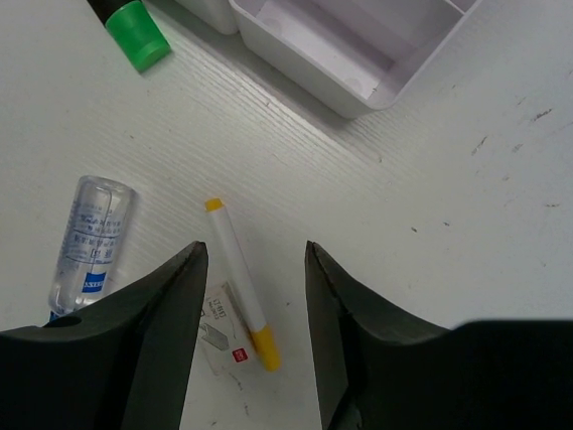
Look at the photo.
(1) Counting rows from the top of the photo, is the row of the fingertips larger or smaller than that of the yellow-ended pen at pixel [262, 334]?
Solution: The row number is smaller for the fingertips.
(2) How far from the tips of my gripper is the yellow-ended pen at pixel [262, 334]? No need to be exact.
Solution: Close to 13 cm.
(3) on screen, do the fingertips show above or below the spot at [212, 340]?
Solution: In the shot, the fingertips are above the spot at [212, 340].
